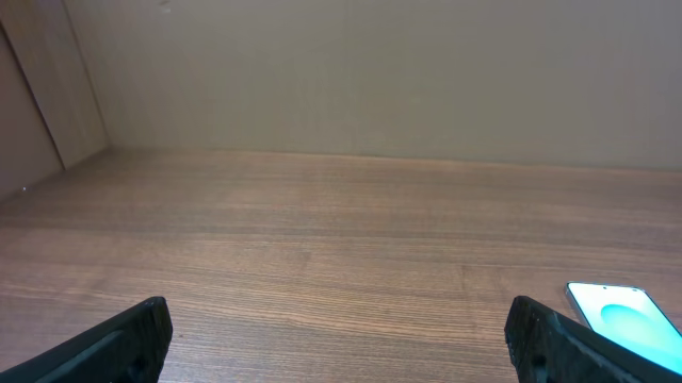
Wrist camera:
how much further does the gripper need to advance to be level with the phone at (x=619, y=312)
(in centimeters) Round it. 16 centimeters
Which direction, left or right, aligns the end effector with the phone at (x=619, y=312)? right
